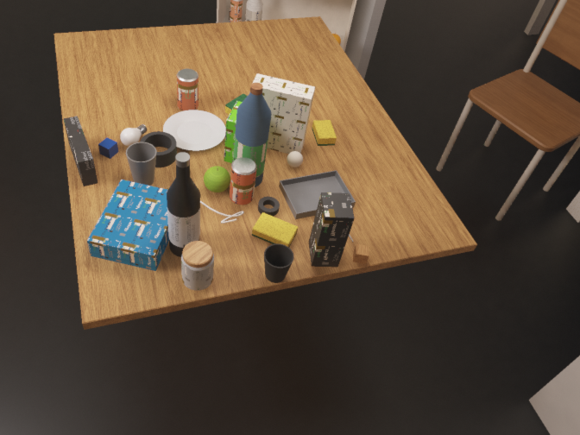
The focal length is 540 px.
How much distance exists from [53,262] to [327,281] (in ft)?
3.586

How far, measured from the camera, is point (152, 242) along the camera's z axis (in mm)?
1263

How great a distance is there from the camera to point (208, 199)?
1.461 m

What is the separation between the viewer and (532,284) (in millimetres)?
2340

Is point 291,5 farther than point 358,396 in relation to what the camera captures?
Yes

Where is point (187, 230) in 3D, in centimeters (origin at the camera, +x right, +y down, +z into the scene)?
(-23.9, 3.1, 125.0)

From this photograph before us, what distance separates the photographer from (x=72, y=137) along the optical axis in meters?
1.421

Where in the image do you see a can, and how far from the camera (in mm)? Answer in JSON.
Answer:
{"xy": [242, 180], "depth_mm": 1389}

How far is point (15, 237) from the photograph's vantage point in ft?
7.005

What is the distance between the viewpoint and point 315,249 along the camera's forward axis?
1314mm

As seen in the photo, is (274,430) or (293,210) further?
(274,430)

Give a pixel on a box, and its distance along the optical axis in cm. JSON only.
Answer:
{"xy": [330, 229], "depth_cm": 125.2}

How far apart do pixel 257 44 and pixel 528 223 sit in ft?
4.989

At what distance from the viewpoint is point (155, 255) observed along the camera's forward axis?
49.17 inches

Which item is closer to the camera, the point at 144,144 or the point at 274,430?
the point at 144,144

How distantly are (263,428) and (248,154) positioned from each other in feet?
3.061

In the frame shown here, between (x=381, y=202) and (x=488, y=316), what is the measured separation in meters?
0.954

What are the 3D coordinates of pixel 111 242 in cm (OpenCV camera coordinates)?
(-41.9, 5.8, 124.9)

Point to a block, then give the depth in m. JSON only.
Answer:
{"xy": [108, 148], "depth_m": 1.489}

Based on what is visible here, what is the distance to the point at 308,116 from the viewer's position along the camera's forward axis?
5.023 ft
